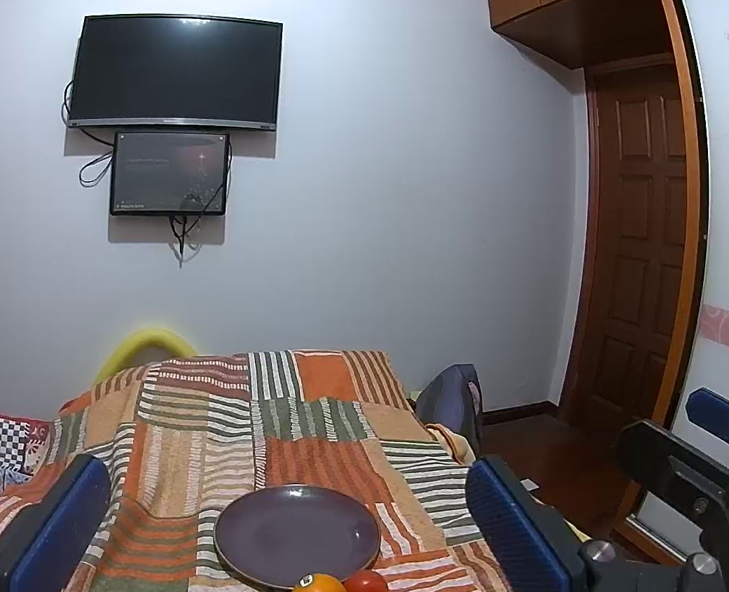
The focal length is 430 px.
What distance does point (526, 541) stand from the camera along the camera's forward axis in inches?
3.17

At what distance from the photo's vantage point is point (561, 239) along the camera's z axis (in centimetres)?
219.3

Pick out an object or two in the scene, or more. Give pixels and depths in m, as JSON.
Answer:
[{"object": "purple plate", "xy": [297, 535], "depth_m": 0.443}, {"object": "patchwork quilt", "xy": [219, 479], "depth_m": 0.526}, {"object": "bed", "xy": [289, 444], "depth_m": 0.649}]

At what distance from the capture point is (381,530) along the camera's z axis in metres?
0.469

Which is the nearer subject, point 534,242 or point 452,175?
point 452,175

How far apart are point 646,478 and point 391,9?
1952 millimetres

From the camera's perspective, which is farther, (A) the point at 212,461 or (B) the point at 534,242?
(B) the point at 534,242

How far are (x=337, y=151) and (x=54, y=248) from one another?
1.083 metres

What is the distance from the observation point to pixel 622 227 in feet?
6.351

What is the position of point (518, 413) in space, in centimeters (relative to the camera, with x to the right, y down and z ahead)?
(88.9, 63.7, 226.6)

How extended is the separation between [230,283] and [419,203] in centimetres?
83.1

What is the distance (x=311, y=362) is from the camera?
3.022ft

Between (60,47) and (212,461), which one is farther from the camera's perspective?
(60,47)

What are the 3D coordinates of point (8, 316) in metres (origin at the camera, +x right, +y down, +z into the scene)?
(-1.224, 0.044, 1.124)

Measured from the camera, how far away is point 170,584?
1.083ft

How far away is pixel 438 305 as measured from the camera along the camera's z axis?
1.883 m

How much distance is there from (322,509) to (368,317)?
1260mm

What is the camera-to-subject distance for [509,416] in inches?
87.91
